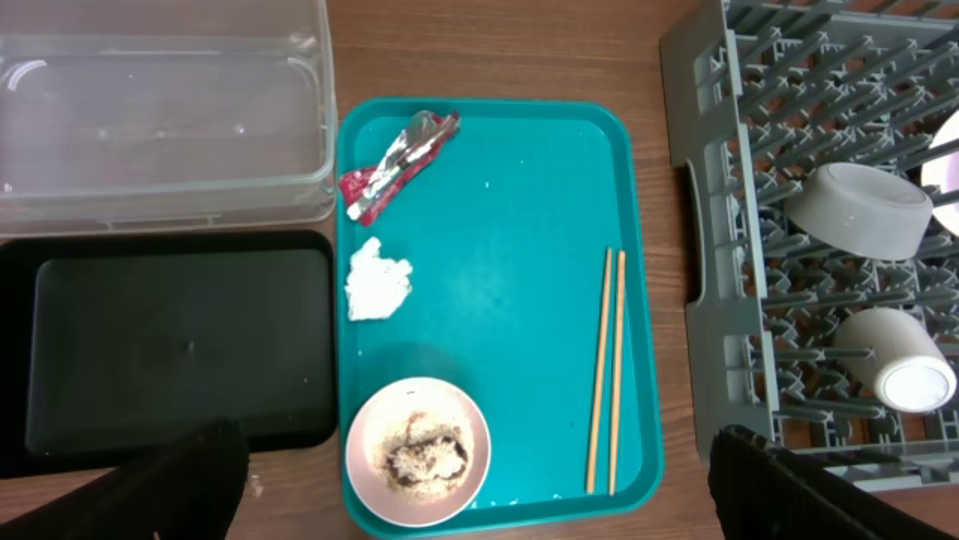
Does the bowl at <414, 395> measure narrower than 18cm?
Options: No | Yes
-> Yes
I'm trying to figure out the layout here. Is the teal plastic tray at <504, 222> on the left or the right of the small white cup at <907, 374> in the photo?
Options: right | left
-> left
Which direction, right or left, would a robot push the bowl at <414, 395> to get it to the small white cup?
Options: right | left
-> right
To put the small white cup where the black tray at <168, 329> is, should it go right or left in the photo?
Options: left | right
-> left
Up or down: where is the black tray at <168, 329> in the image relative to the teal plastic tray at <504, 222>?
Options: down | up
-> down
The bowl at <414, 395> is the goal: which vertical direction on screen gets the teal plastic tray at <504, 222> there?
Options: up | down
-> down
